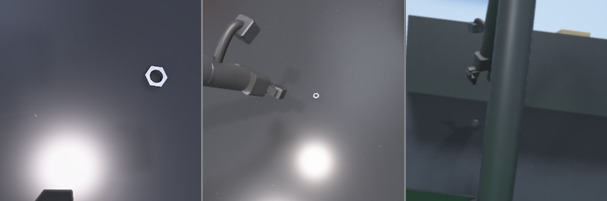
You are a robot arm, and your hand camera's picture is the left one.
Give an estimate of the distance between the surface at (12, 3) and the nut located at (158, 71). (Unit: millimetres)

102 millimetres

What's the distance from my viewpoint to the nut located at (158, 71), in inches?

11 inches

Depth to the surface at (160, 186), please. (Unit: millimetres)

266 millimetres

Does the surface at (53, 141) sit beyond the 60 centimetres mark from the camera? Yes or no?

no

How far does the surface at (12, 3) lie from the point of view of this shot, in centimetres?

28 centimetres

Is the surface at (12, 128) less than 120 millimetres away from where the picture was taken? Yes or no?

no

